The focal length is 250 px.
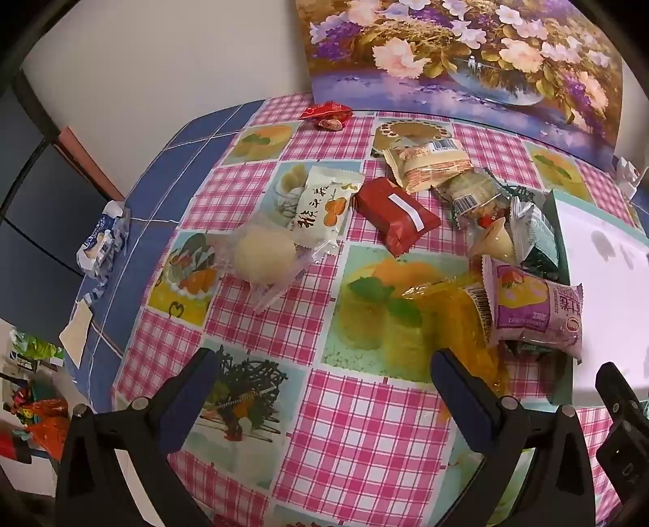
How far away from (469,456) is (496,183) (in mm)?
258

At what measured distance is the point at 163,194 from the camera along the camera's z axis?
38.2 centimetres

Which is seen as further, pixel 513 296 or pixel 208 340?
pixel 208 340

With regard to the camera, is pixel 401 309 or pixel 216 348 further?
pixel 216 348

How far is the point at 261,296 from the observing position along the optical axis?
0.779ft

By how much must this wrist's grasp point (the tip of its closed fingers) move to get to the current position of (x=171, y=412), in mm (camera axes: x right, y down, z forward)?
(-48, 8, -71)

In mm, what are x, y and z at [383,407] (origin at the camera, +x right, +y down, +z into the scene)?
(47, 100, 169)

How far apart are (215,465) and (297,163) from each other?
1.211 feet

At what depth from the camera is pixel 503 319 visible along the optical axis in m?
0.125

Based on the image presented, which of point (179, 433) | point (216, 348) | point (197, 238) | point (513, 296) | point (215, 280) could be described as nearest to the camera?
point (179, 433)

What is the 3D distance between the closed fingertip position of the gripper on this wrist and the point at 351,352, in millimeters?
73

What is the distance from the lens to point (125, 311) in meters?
0.279

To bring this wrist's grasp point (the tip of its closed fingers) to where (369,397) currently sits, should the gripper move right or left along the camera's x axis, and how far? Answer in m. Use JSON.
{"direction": "right", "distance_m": 0.036}

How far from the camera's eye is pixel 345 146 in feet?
1.009

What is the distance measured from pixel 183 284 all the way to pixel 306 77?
1.539 feet

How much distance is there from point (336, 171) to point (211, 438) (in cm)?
29.4

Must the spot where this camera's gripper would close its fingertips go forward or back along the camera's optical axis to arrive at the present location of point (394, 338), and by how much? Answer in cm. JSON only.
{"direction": "forward", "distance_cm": 6.2}

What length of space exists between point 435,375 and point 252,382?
0.536ft

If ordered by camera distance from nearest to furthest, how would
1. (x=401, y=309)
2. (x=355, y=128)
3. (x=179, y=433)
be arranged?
(x=179, y=433) < (x=401, y=309) < (x=355, y=128)

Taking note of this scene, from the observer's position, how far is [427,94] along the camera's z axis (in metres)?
0.284

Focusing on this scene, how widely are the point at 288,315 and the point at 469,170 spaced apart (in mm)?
243

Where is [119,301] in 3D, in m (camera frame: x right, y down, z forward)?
(-0.319, 0.036, 0.293)

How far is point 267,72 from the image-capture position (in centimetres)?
40.0

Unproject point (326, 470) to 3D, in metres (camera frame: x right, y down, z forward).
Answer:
(0.003, 0.151, 0.154)

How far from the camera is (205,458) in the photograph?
0.567 ft

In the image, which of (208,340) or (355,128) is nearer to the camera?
(208,340)

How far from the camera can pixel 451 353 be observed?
3.45 inches
